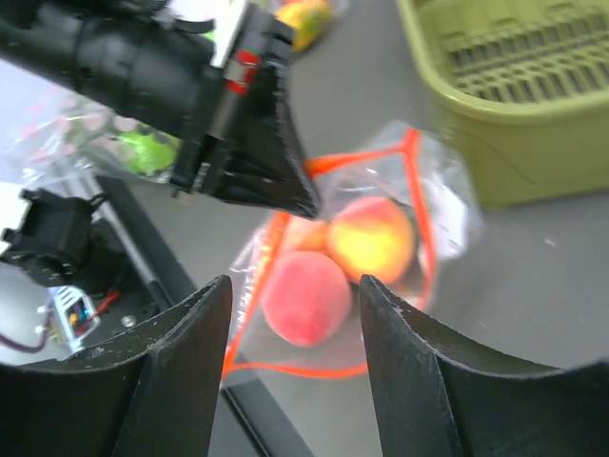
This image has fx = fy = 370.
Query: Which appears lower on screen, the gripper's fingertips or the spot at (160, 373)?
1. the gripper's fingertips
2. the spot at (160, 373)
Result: 2. the spot at (160, 373)
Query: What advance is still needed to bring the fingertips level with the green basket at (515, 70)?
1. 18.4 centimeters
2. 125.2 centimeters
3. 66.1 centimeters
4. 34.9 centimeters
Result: 4. 34.9 centimeters
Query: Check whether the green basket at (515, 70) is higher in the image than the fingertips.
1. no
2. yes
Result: 2. yes
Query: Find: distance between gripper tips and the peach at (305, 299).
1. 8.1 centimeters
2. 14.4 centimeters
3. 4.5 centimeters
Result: 2. 14.4 centimeters
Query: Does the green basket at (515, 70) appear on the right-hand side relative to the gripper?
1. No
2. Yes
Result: 2. Yes
